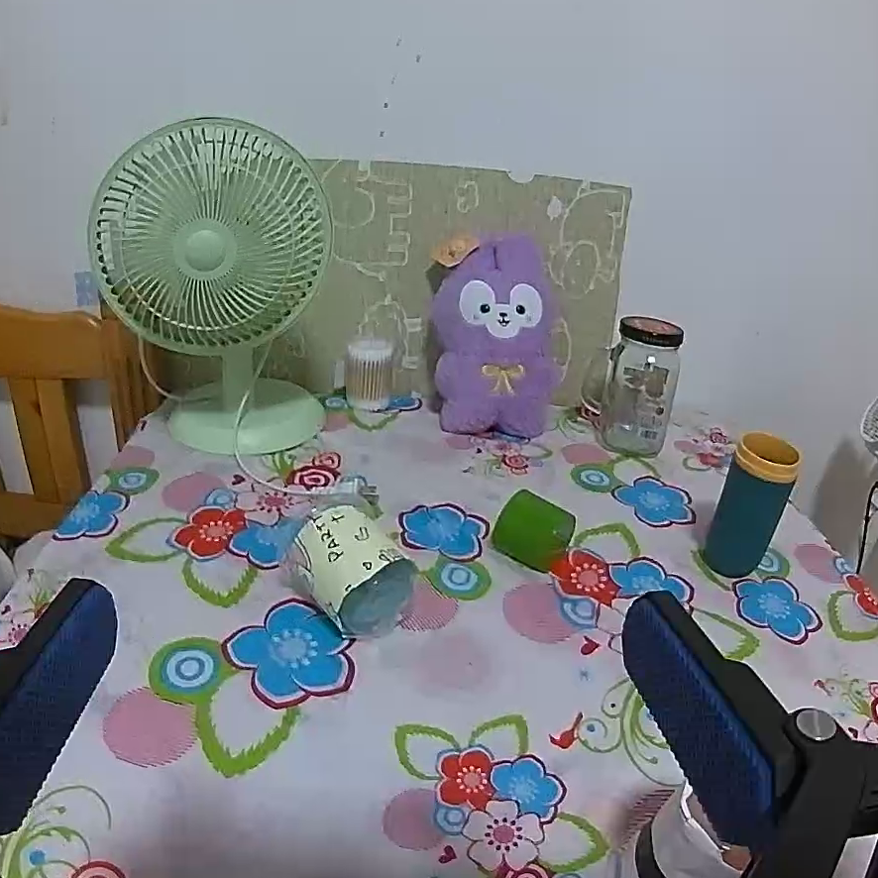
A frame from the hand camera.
- How about the purple plush toy, does it exceed 20 cm across?
= no
- Depth reading at the small container at (x=643, y=383)? (in cm) Digits only.
= 58.2
- Which is further off, the purple plush toy or the green desk fan?
= purple plush toy
